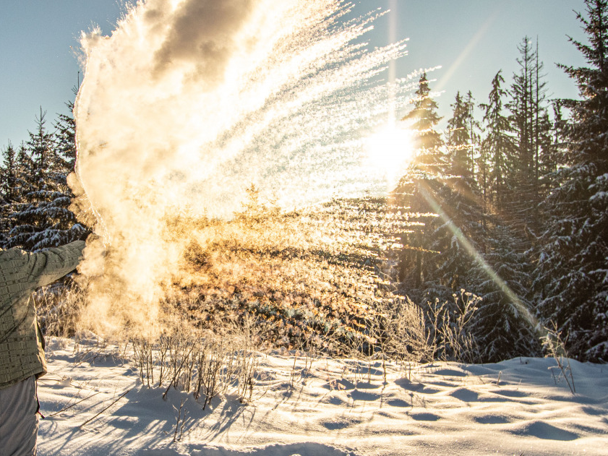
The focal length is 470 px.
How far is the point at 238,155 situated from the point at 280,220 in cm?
392

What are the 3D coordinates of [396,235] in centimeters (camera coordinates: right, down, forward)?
(396, 47, 2238)

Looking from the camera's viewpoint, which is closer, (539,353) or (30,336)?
(30,336)

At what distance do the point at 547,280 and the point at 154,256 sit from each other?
47.1 feet

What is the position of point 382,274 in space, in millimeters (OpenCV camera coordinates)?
(2851, 1868, 18681)

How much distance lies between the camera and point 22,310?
232 centimetres

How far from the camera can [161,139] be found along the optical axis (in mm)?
6185

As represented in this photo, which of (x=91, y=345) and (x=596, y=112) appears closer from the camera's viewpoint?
(x=91, y=345)

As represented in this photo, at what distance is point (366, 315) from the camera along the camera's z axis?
8086 millimetres

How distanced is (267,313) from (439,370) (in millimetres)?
3798

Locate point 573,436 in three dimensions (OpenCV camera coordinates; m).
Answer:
(2.31, 1.84, 4.40)

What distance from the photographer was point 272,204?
429 inches

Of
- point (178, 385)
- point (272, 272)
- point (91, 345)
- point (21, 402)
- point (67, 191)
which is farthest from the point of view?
point (67, 191)

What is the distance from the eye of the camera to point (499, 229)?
23155 mm

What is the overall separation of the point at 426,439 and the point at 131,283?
13.6 ft

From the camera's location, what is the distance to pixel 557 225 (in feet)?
52.4

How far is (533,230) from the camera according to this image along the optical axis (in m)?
23.8

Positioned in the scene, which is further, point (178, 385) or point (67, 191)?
point (67, 191)

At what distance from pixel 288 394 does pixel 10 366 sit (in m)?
3.64

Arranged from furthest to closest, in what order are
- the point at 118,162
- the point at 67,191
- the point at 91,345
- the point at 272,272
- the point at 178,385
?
the point at 67,191 > the point at 272,272 > the point at 91,345 > the point at 118,162 > the point at 178,385

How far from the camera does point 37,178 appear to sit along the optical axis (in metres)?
21.5

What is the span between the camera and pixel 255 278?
409 inches

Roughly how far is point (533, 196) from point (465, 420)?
926 inches
